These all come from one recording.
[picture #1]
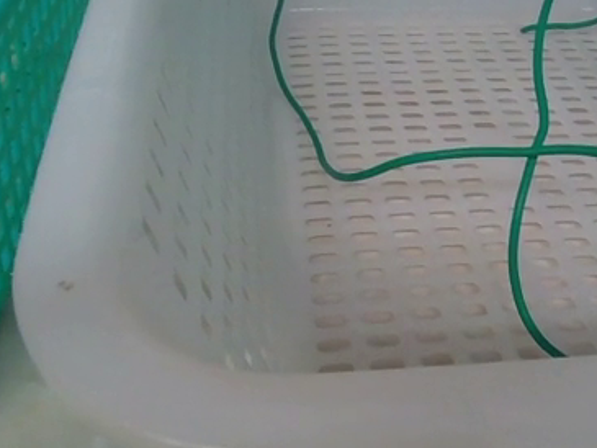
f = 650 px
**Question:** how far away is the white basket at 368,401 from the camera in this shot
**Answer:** Approximately 0.08 m.

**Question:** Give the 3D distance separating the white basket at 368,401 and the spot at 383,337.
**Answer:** Approximately 0.13 m.

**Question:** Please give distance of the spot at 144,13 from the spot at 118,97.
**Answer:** Approximately 0.03 m.

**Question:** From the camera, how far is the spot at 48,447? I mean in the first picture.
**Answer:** Approximately 0.19 m.

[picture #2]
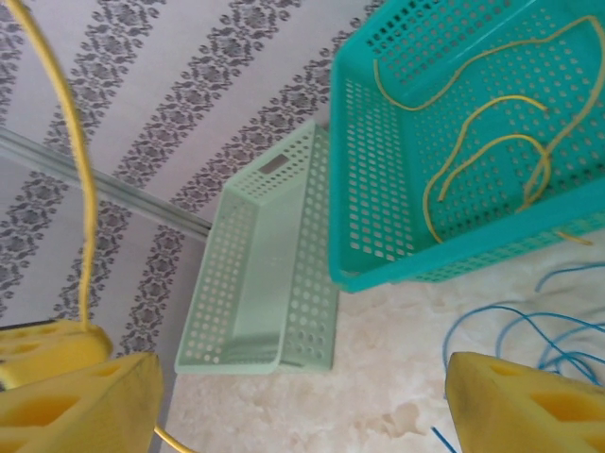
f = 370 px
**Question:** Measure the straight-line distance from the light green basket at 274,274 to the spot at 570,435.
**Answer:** Approximately 0.53 m.

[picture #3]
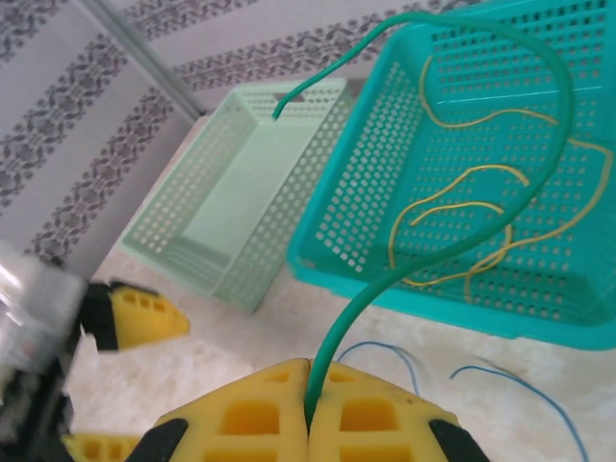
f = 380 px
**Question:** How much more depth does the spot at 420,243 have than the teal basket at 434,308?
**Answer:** Approximately 0.15 m.

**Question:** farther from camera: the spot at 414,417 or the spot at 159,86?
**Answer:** The spot at 159,86.

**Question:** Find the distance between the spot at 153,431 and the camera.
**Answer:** Approximately 0.06 m.

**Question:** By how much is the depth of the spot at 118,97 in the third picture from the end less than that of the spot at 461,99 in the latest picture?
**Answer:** 0.36 m.

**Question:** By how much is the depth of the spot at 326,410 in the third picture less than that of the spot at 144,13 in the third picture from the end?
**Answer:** 0.08 m.

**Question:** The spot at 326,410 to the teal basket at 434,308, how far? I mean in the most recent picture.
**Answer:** Approximately 0.21 m.

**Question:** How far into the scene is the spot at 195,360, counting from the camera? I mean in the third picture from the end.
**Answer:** Approximately 0.08 m.

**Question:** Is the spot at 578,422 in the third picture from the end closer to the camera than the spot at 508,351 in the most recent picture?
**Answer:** Yes.

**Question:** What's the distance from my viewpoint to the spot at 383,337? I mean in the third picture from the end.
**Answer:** Approximately 0.20 m.

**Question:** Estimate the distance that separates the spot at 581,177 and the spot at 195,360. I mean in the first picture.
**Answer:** Approximately 0.22 m.

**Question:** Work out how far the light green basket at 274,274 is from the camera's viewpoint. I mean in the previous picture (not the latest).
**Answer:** Approximately 0.58 m.

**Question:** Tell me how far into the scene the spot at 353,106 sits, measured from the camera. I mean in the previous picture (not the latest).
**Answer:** Approximately 0.44 m.

